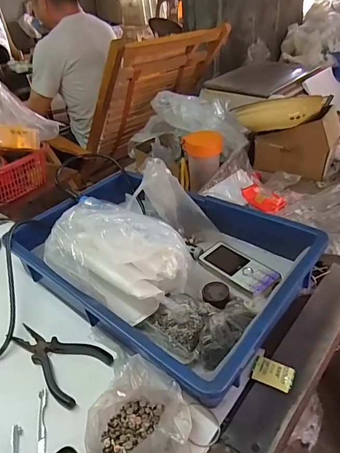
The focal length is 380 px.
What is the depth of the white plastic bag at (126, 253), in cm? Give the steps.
Edge pixels: (64, 211), (181, 291)
Physical size across the view ≈ 19.5 cm
Size in pixels = √((181 - 64)² + (291 - 211)²) = 142 px
Distance = focal length · physical size / size in pixels = 380 · 19.5 / 142 = 52.2 cm
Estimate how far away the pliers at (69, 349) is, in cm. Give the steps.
Edge pixels: (11, 338), (113, 361)
Physical size across the view ≈ 13.7 cm
Size in pixels = √((113 - 11)² + (361 - 338)²) = 105 px
Distance = focal length · physical size / size in pixels = 380 · 13.7 / 105 = 49.6 cm
